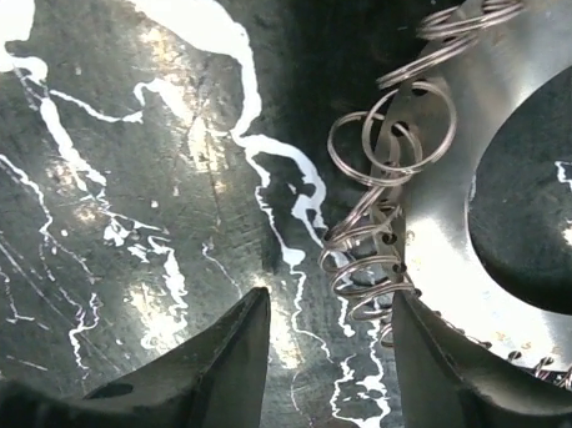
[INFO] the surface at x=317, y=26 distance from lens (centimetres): 11.1
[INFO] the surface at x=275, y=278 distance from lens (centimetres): 15.7
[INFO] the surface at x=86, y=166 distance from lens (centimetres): 13.9
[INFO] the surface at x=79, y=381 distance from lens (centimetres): 19.8
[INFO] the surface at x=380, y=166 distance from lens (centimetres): 13.0
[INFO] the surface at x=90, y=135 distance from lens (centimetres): 13.3
